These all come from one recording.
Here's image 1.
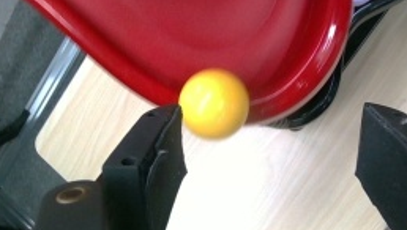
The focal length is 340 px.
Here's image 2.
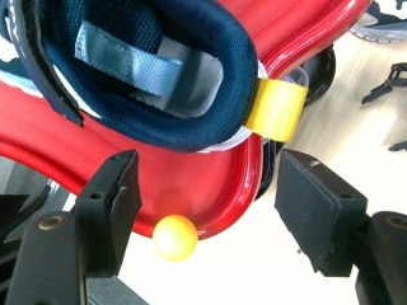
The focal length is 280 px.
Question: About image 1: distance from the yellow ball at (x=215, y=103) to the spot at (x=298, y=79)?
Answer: 4.8 centimeters

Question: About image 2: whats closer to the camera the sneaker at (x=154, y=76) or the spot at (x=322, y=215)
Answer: The spot at (x=322, y=215)

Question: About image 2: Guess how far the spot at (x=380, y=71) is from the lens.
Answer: 46.4 centimeters

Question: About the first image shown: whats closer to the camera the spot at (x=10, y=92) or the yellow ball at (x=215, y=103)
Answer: The yellow ball at (x=215, y=103)

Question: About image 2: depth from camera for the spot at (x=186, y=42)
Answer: 14.8 centimeters

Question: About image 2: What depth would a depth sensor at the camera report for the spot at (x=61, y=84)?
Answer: 10.9 centimeters

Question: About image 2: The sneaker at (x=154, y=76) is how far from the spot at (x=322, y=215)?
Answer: 10.3 centimeters

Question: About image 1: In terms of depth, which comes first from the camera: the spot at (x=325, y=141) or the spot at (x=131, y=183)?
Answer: The spot at (x=131, y=183)

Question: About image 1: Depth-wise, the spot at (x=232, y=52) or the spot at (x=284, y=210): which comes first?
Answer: The spot at (x=232, y=52)

